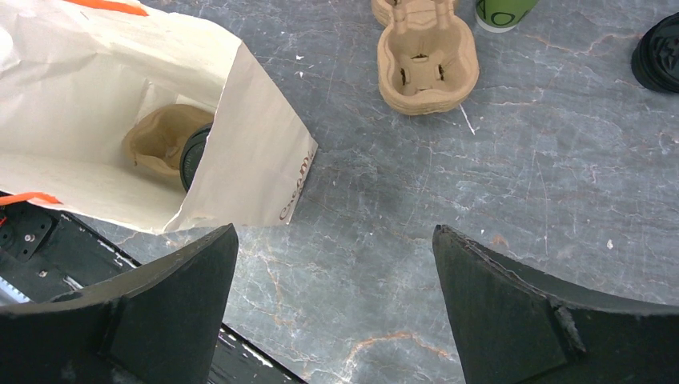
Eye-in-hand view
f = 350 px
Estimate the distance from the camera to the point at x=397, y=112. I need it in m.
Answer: Roughly 0.449 meters.
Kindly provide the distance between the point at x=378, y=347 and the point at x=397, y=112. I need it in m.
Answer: Roughly 0.292 meters.
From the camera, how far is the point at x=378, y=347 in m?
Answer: Roughly 0.409 meters from the viewpoint.
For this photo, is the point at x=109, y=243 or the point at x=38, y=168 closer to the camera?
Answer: The closer one is the point at x=38, y=168.
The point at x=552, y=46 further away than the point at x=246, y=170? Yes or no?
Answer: yes
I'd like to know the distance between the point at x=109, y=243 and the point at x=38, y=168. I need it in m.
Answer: Close to 0.237 meters.
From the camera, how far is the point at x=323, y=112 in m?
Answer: 0.460 meters or so.
